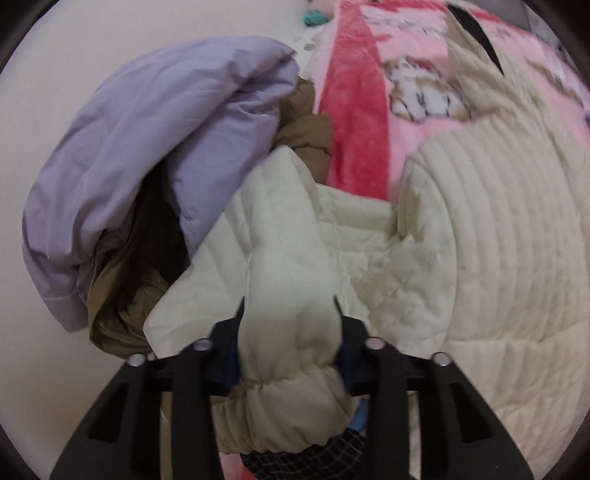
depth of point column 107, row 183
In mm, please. 111 mm
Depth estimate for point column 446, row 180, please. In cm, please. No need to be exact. 15 cm
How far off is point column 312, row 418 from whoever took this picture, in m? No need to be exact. 0.07 m
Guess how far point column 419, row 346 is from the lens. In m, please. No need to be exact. 0.11 m
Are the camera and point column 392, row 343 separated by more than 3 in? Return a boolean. true
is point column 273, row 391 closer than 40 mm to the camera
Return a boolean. false
